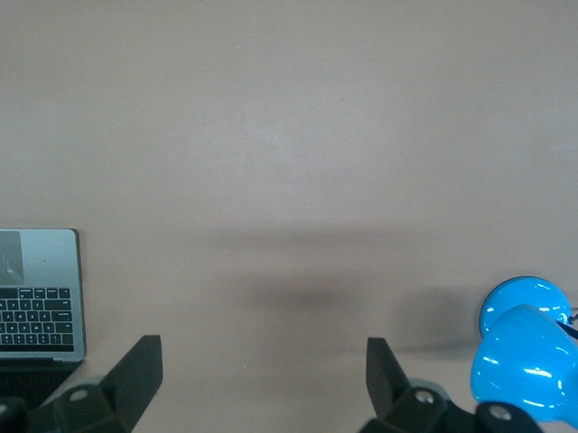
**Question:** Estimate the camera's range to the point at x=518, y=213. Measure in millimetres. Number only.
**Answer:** 535

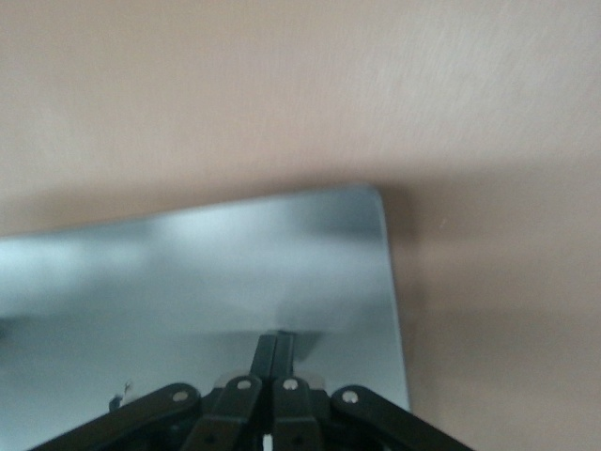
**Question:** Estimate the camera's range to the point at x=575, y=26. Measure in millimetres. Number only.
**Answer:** 122

